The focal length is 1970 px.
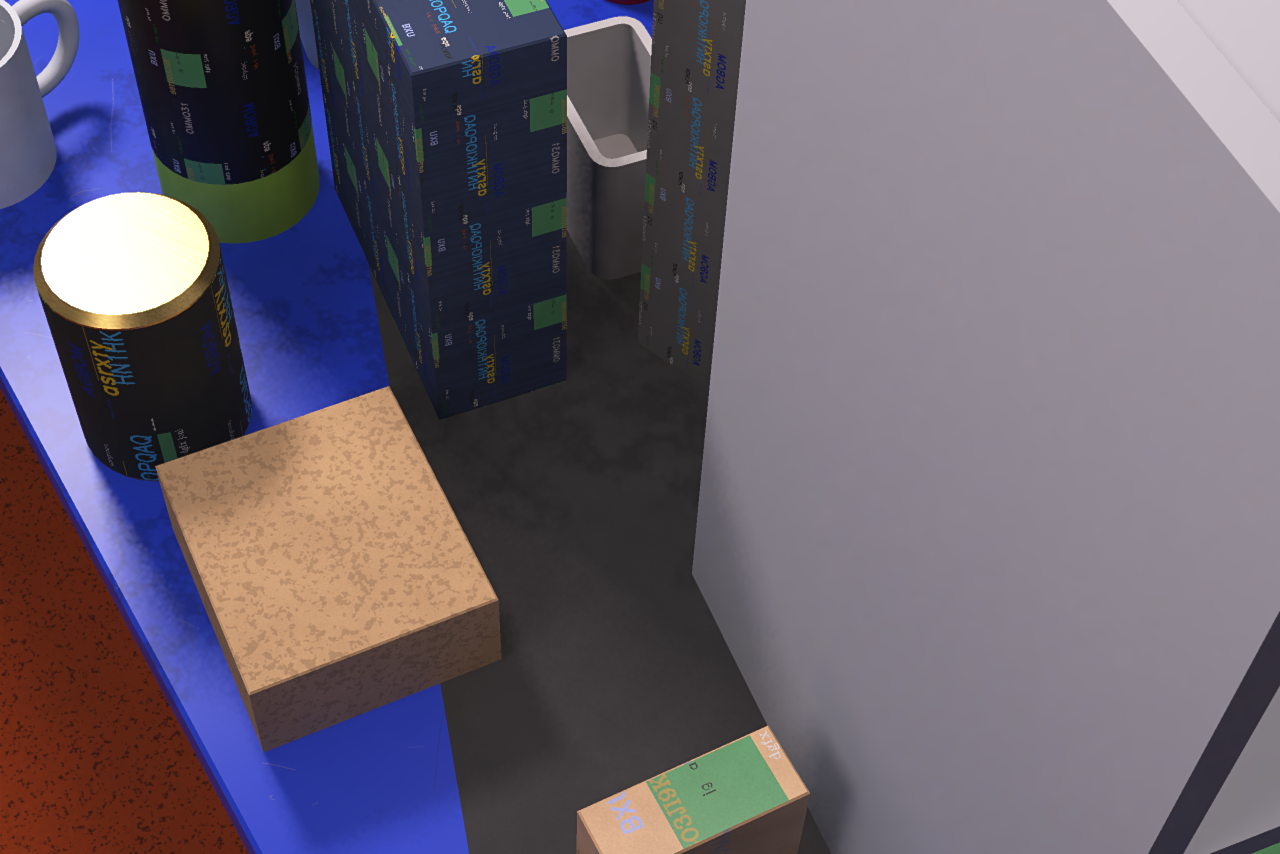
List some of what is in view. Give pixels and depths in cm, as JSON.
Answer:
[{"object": "box", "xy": [456, 182], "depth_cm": 77.0}]

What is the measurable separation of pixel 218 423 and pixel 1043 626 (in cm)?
43.7

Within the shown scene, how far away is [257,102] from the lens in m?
0.880

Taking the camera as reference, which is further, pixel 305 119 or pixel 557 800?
pixel 305 119

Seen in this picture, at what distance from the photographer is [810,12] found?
54.5 cm

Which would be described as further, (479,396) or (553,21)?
(479,396)

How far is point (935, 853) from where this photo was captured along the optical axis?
0.647 metres

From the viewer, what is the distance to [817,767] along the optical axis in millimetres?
745

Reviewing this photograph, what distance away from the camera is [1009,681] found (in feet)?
1.799

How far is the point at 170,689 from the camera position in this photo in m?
0.797

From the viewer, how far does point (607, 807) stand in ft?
2.214

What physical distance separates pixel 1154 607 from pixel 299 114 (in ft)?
1.850

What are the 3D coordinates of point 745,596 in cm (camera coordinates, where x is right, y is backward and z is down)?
(4.1, -77.0, 6.6)

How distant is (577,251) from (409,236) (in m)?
0.146

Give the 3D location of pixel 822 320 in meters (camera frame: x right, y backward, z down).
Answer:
(0.056, -0.605, -0.033)

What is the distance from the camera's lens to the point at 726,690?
0.803 meters

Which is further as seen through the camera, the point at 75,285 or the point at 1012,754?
the point at 75,285

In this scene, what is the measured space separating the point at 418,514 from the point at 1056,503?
0.361 meters
